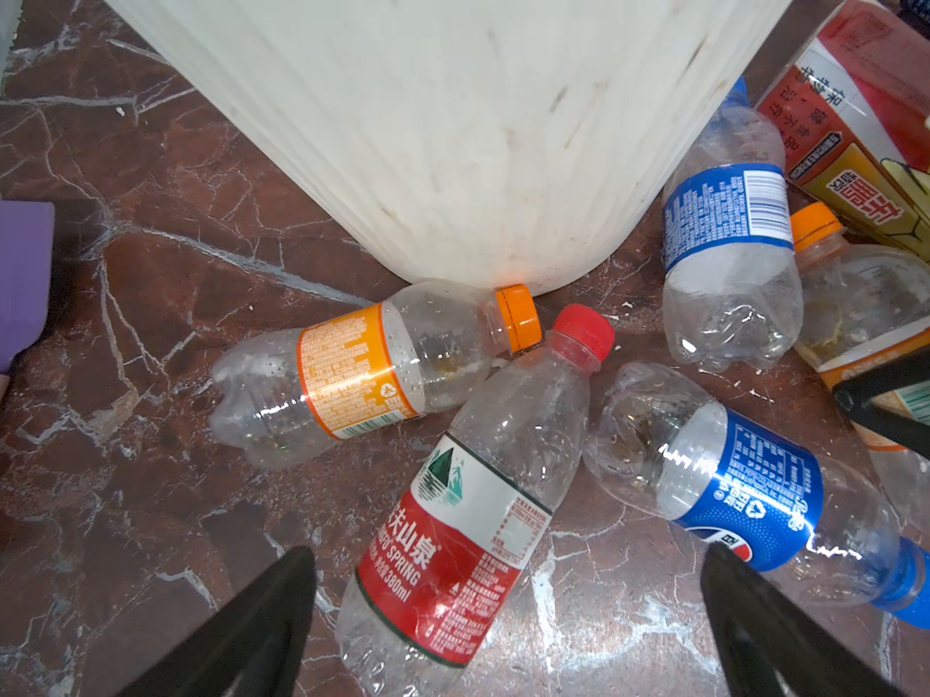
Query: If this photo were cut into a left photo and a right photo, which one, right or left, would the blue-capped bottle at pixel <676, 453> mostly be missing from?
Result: left
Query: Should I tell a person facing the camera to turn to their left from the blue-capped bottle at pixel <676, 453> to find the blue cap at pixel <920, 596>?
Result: yes
